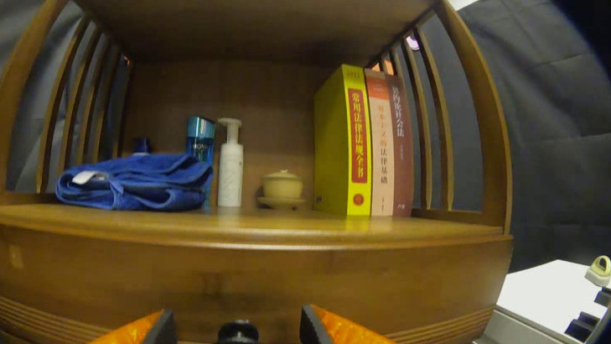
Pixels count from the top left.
the spot at pixel (227, 230) distance from the folded blue towel at pixel (136, 183) = 16 centimeters
the spot at pixel (402, 91) or the spot at pixel (157, 210) in front = the spot at pixel (157, 210)
nearer of the folded blue towel at pixel (136, 183) and the blue bottle at pixel (199, 138) = the folded blue towel
